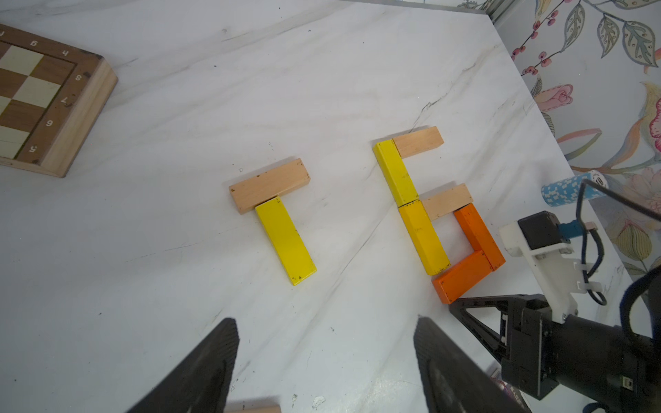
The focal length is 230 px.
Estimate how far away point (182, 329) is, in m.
0.21
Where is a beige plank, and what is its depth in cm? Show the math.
Pixel: (285, 178)
Edges: (234, 201), (305, 168)
Span in the image = sqrt((305 - 234)**2 + (201 - 168)**2) = 78 px
Actual span ~ 8.8 cm
Distance = focal length * actual span / span in the image = 230 * 8.8 / 78 = 25.9 cm
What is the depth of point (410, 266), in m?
0.30
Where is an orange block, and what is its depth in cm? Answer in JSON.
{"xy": [458, 280], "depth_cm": 29.5}
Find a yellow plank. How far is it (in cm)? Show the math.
Pixel: (272, 212)
Edges: (266, 201), (305, 278)
Span in the image = sqrt((305 - 266)**2 + (278 - 201)**2) = 86 px
Actual span ~ 8.9 cm
Distance = focal length * actual span / span in the image = 230 * 8.9 / 86 = 23.8 cm
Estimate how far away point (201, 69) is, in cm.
29.8
